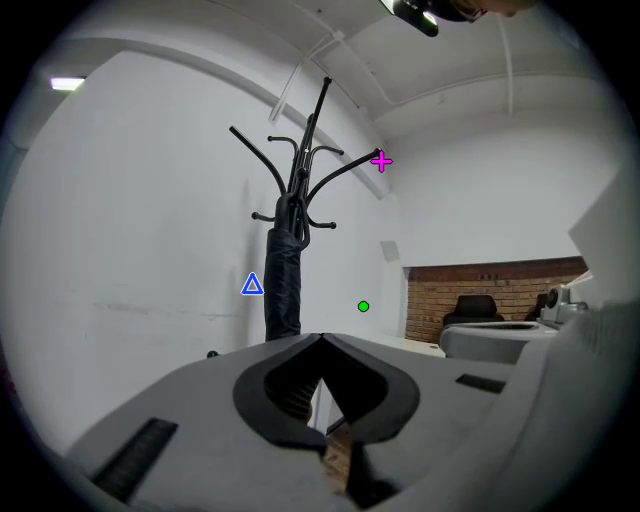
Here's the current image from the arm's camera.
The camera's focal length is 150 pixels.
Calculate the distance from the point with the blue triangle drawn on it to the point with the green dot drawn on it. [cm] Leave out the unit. 89.2
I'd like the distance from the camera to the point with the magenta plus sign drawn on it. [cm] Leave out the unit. 163.2
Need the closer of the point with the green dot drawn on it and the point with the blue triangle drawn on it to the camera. point with the blue triangle drawn on it
